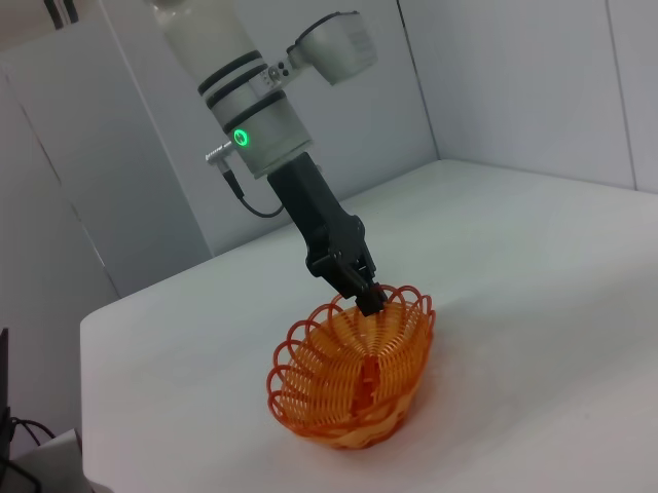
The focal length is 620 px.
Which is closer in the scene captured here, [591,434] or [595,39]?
[591,434]

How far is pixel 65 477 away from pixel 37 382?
292 mm

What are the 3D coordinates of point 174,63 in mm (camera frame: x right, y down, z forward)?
(-234, -268, 906)

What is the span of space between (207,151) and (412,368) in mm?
585

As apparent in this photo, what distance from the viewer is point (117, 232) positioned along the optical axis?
1.22 meters

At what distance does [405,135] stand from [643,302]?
61.5cm

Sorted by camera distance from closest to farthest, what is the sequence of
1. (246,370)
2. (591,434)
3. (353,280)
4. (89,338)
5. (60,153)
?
(591,434)
(353,280)
(246,370)
(89,338)
(60,153)

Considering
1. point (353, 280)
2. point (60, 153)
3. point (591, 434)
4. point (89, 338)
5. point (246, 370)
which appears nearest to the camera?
point (591, 434)

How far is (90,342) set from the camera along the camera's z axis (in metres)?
0.85

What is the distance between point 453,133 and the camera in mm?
1014

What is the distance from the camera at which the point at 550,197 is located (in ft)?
2.54

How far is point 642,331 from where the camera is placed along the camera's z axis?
49.0 centimetres

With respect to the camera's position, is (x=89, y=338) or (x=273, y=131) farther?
(x=89, y=338)

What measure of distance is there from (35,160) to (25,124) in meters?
0.07

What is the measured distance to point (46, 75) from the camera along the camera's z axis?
1111 millimetres

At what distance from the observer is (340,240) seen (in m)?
0.51

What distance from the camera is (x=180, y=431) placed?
57.7cm

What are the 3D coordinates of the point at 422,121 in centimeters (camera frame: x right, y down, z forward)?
(14.8, -21.8, 107.4)

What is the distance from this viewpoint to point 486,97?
0.89 m

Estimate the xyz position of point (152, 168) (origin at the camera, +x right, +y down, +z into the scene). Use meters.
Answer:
(-0.356, -0.154, 1.214)

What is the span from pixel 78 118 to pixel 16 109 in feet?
0.33

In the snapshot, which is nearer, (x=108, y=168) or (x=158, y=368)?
(x=158, y=368)

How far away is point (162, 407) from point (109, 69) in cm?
75.7
